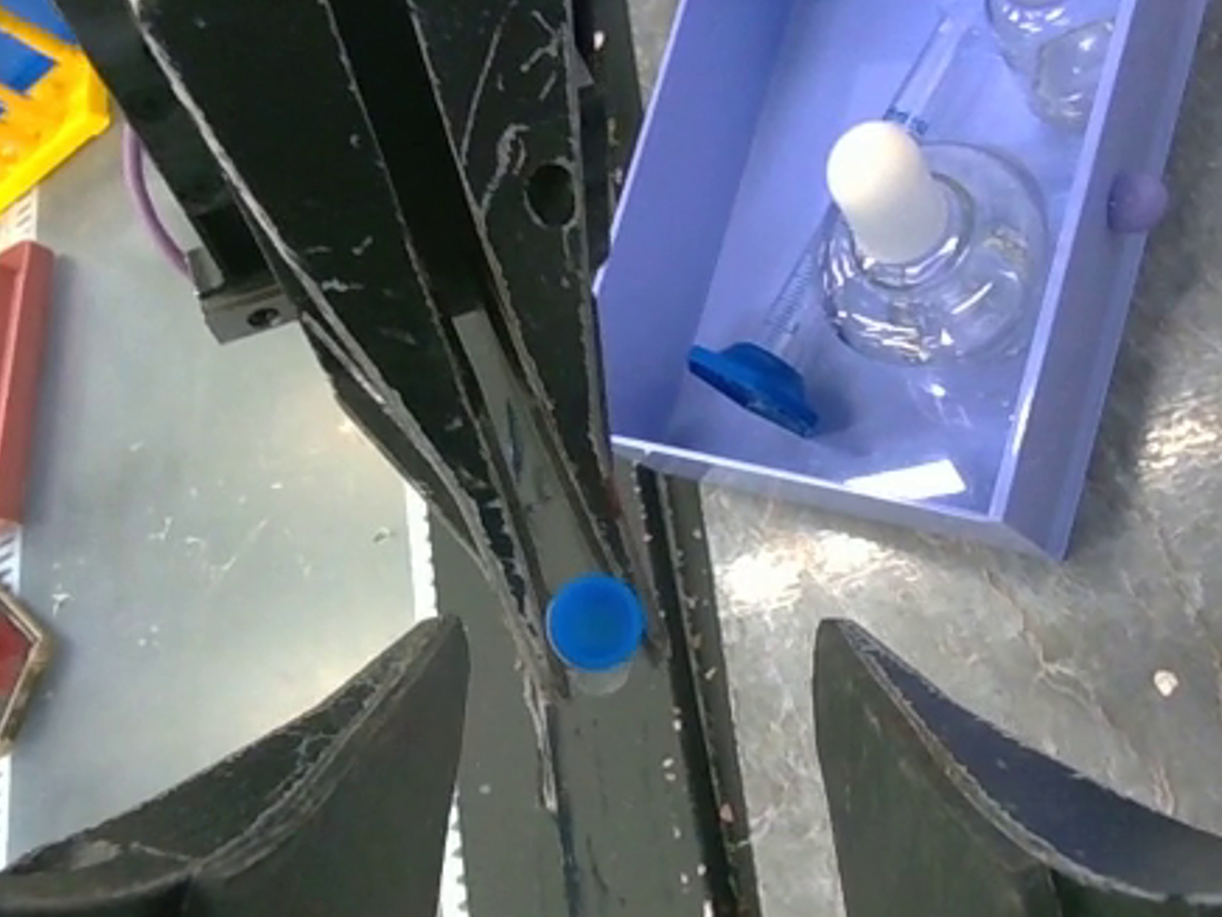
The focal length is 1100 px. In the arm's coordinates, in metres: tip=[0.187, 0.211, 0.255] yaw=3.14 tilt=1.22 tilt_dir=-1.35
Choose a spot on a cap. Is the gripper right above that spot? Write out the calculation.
Cap: pixel (595, 623)
Going straight down, the gripper lands at: (639, 649)
Gap right in the image ≈ -0.004 m
Gap up in the image ≈ 0.004 m
Image right, in the arm's axes = (cos(yaw), sin(yaw)) = (cos(3.14), sin(3.14)) = (-1.000, 0.002)
Image up, in the arm's axes = (-sin(yaw), cos(yaw)) = (-0.002, -1.000)
Move = gap right × image right + gap up × image up = -0.004 × (-1.000, 0.002) + 0.004 × (-0.002, -1.000) = (0.004, -0.004) m
Target = tip + move = (0.187, 0.211) + (0.004, -0.004) = (0.191, 0.207) m
Length of the move = √(0.004² + (-0.004)²) = 0.006 m
Lined up (within 0.02 m)? 0.006 < 0.02, so yes
